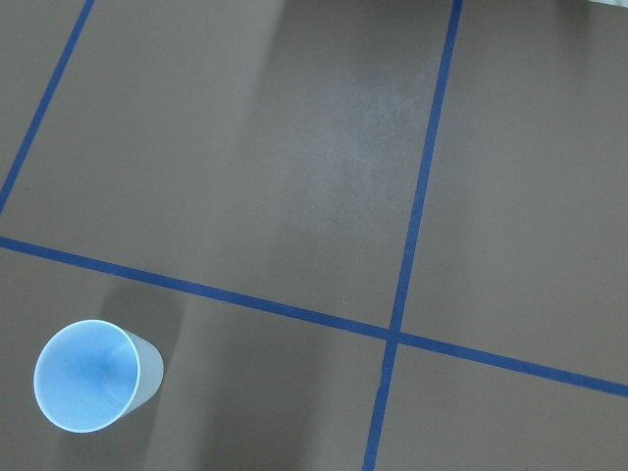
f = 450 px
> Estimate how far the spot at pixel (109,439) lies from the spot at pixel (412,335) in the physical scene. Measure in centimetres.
28.0 centimetres
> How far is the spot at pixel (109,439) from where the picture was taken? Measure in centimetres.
39.0 centimetres
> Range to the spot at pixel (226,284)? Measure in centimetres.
42.3 centimetres
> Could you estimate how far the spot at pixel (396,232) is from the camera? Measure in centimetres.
43.3 centimetres
